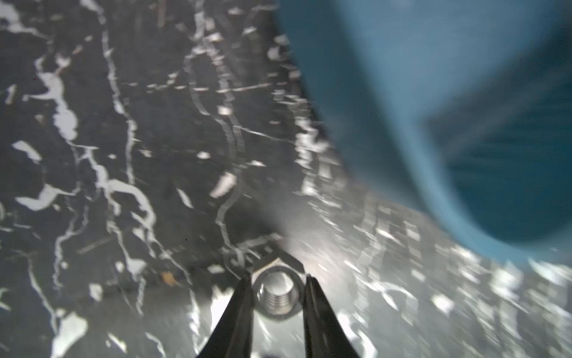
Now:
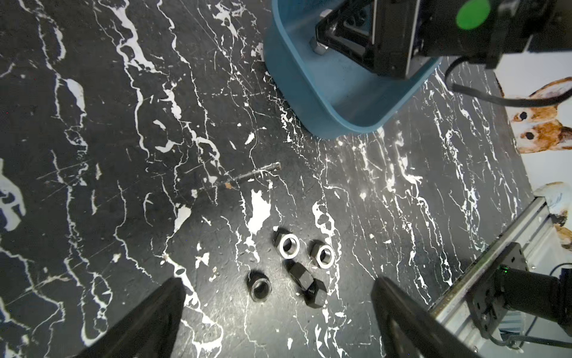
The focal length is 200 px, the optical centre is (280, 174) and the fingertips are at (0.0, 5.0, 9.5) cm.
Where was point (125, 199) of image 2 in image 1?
out of view
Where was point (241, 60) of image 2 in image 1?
[223, 6]
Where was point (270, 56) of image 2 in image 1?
[293, 0]
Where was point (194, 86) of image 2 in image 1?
[109, 66]
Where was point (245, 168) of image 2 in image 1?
[206, 244]
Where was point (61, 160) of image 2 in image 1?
out of view
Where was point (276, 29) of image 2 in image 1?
out of view
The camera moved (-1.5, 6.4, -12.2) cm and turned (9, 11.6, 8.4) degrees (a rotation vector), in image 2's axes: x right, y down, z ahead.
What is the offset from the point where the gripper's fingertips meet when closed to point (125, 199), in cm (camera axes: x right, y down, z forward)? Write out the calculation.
Match in image 1: out of view, so can't triangulate
Estimated depth ≈ 16.9 cm
Right of the camera = (x - centre x) * depth / focal length = (125 - 280) * 16.9 / 200 = -13.1 cm
Down from the camera = (y - centre y) * depth / focal length = (199 - 174) * 16.9 / 200 = 2.1 cm
Offset = (right, down, depth) - fingertips = (-13.1, 2.1, 16.9) - (0.0, 5.0, 9.5) = (-13.1, -2.9, 7.4) cm
Between the fingers? no
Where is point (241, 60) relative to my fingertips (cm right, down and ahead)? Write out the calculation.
Match in image 1: (223, 6)
Lens distortion: small
Corrected for the turn = (223, 6) rotated by (-9, -11.6, -8.4) degrees = (163, 54)
Disparity in x = 163 - 241 = -78 px
Pixels from centre = 163 - 280 = -117 px
Depth = (focal length * move right - pixels from centre * move ahead) / disparity = (200 * (-1.5) - (-117) * (-12.2)) / (-78) = (-300 - 1427.4) / (-78) = -1727.4 / (-78) = 22.1 cm
Right of the camera ≈ -4.3 cm
Down from the camera ≈ -11.8 cm
Offset = (right, down, depth) - fingertips = (-4.3, -11.8, 22.1) - (0.0, 5.0, 9.5) = (-4.3, -16.8, 12.6) cm
Between the fingers? no
